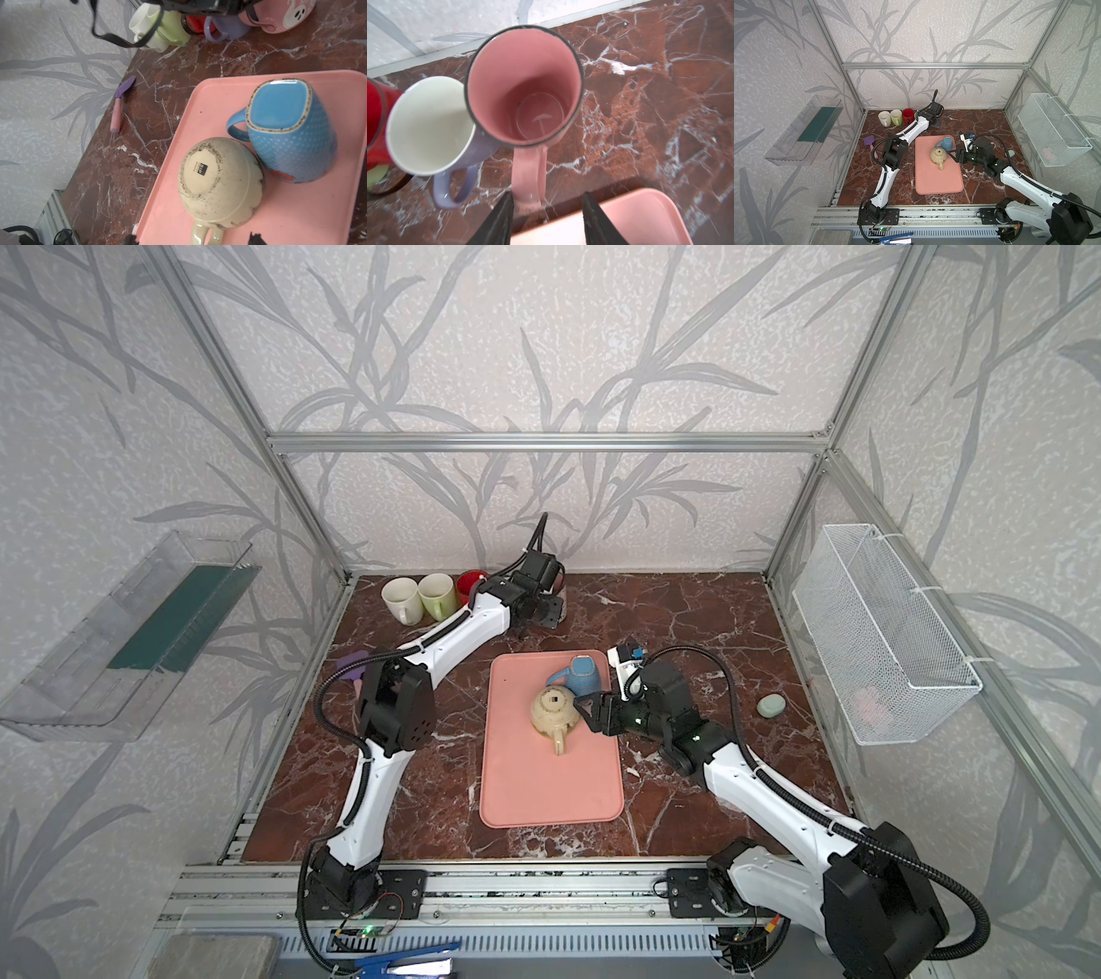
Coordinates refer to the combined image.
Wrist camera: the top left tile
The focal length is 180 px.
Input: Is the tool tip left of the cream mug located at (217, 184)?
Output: yes
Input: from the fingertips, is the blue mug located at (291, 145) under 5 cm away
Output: no
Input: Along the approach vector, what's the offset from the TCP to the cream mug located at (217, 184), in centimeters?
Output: 7.8 cm more.
